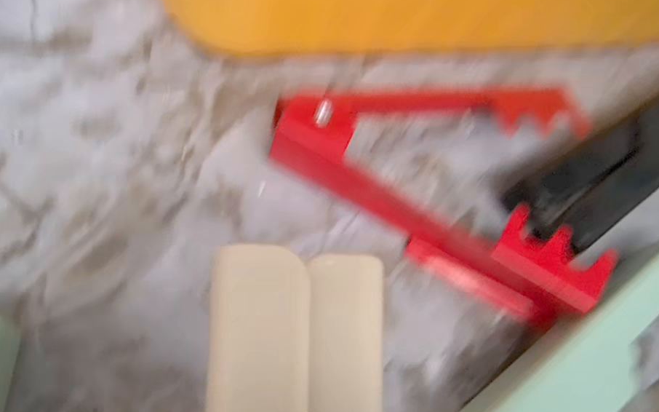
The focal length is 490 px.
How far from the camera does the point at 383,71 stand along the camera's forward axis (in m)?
0.256

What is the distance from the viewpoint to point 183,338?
0.176m

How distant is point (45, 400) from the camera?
0.504 feet

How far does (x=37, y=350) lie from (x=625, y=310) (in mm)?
222

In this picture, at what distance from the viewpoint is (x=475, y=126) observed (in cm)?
25.6

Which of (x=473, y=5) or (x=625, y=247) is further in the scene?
(x=625, y=247)

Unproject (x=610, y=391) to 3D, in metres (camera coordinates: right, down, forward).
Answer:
(0.102, 0.065, 0.183)

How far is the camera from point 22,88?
0.202 meters

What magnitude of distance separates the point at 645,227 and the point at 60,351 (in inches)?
10.59

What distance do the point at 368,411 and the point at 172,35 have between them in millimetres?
202

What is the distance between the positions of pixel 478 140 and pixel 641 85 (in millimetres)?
108

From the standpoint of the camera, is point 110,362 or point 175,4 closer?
point 110,362

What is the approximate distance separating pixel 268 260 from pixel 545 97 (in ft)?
0.659

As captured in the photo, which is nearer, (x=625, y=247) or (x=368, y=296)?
(x=368, y=296)

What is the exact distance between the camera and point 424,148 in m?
0.243

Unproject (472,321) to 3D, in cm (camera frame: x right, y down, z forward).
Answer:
(6.0, 4.7, 21.2)

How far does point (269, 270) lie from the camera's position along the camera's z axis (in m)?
0.086

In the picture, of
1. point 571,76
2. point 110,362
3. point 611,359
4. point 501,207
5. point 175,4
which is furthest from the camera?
point 571,76

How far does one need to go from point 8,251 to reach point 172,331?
2.69 inches

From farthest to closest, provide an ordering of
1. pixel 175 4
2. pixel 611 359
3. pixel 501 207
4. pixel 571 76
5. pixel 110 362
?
pixel 571 76 > pixel 501 207 > pixel 175 4 > pixel 611 359 > pixel 110 362

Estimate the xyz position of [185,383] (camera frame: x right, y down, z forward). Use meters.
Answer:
(-0.054, 0.062, 0.169)

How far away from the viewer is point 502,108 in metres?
0.237

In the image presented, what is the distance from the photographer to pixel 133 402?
0.161 metres
